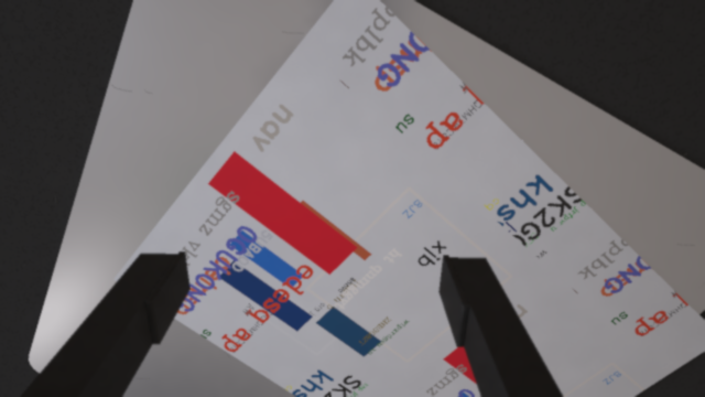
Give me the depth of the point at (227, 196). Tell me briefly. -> Roughly 23.8 cm.
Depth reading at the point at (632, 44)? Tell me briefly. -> 20.7 cm from the camera.
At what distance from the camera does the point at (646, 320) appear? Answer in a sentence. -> I'd say 26.6 cm.
